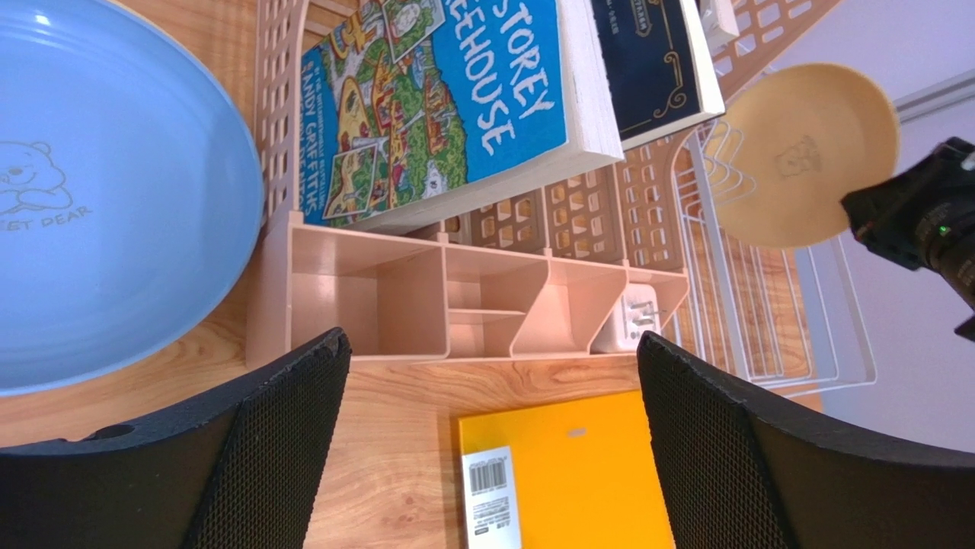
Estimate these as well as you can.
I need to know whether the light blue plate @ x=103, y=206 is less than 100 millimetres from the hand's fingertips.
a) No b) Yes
a
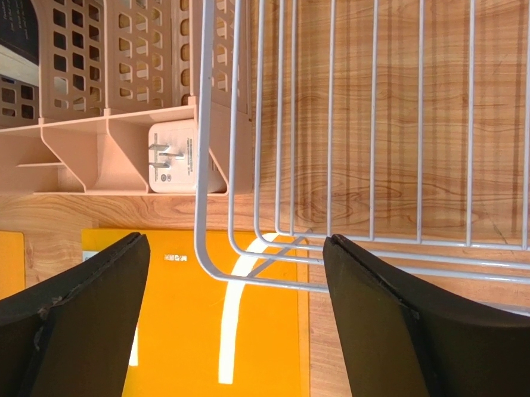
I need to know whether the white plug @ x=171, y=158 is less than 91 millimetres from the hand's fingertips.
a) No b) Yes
a
